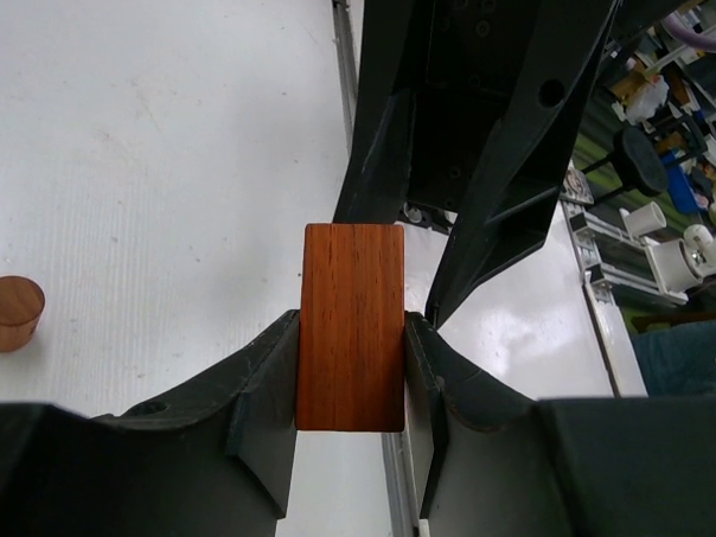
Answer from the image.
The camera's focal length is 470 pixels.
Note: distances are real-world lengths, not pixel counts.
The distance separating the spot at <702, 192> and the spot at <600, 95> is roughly 1.391 meters.
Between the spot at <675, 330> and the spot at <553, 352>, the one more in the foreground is the spot at <553, 352>.
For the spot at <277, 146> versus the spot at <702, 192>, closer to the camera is the spot at <277, 146>.
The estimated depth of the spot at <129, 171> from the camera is 0.378 meters.
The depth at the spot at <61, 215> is 0.334 meters.
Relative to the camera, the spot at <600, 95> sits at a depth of 4.520 meters.
